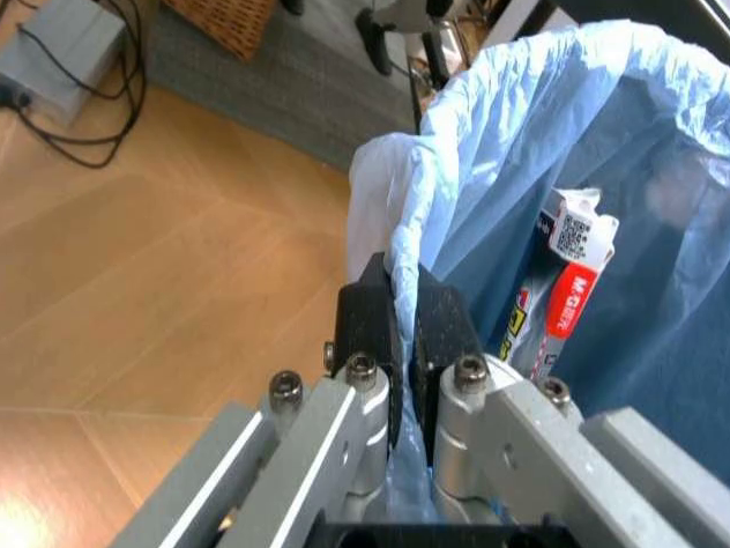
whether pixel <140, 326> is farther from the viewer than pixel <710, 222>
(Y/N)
Y
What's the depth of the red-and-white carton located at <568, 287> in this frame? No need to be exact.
about 19 centimeters
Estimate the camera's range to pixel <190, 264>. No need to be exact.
about 79 centimeters
